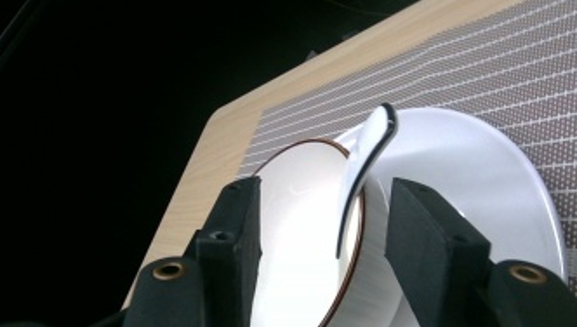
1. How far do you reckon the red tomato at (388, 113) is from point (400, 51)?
can't see any red tomato
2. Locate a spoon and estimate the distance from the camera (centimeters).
(360, 174), 13.7 cm
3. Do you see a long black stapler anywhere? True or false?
false
